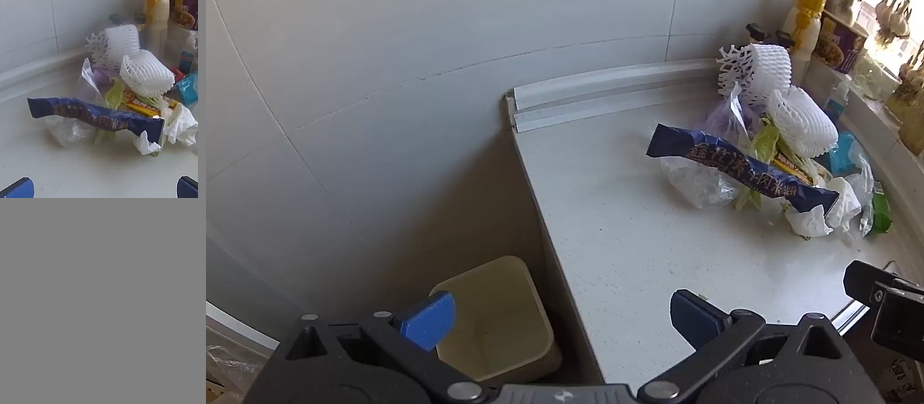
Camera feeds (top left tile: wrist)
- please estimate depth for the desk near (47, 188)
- 33.2 cm
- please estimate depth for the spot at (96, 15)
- 53.4 cm
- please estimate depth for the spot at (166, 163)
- 37.2 cm
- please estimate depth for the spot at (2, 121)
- 44.8 cm
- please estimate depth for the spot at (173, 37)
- 57.6 cm
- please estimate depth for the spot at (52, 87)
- 53.5 cm
